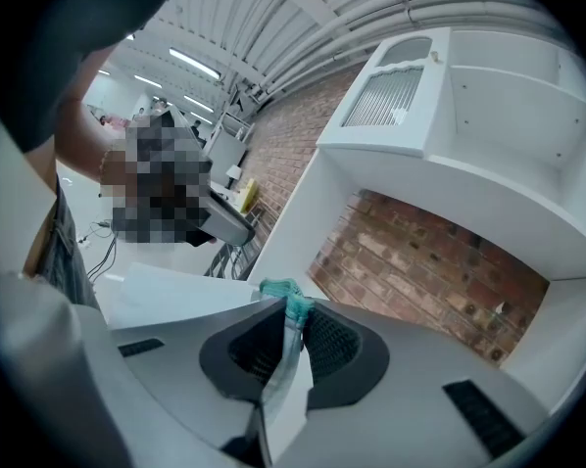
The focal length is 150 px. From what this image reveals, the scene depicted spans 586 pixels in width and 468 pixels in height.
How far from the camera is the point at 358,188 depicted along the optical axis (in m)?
0.604

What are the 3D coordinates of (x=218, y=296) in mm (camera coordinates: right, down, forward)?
(-215, 179, 385)

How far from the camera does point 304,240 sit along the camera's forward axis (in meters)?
0.535

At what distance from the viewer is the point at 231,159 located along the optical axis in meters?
2.116

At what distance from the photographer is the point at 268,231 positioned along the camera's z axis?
1.061 m

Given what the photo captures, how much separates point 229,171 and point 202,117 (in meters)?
3.640

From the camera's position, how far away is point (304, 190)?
434 mm

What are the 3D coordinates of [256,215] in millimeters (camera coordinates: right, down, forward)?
(-288, -140, 1129)

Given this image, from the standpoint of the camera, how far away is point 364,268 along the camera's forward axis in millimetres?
512

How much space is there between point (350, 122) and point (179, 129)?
388mm

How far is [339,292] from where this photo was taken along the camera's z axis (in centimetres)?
56.0

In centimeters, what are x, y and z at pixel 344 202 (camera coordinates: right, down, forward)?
(20.1, -12.4, 54.7)

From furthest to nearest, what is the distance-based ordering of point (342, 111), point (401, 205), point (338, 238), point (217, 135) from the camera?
point (217, 135) > point (338, 238) > point (401, 205) > point (342, 111)

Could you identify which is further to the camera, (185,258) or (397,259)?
(185,258)

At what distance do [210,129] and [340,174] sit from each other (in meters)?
5.230

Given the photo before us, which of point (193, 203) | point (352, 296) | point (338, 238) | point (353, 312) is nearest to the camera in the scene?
point (353, 312)

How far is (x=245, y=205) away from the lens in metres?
1.298

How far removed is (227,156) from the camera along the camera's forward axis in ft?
6.777

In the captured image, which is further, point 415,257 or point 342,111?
point 415,257

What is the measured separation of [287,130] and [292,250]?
1399mm

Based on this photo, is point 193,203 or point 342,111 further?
point 342,111

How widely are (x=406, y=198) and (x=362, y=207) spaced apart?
0.716 ft

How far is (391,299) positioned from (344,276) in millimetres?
197
